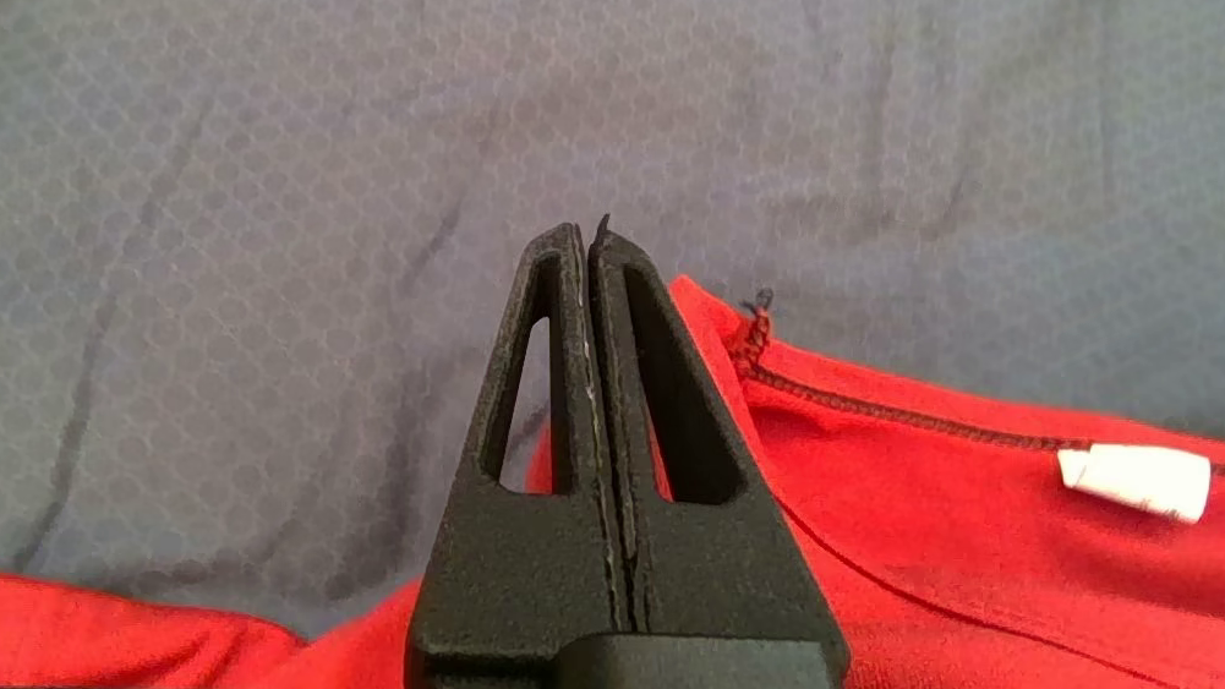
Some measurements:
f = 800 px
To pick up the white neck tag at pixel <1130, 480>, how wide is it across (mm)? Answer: about 13 millimeters
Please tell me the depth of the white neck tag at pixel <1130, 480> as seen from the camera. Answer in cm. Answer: about 16.9 centimeters
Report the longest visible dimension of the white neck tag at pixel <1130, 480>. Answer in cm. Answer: about 3.3 centimeters
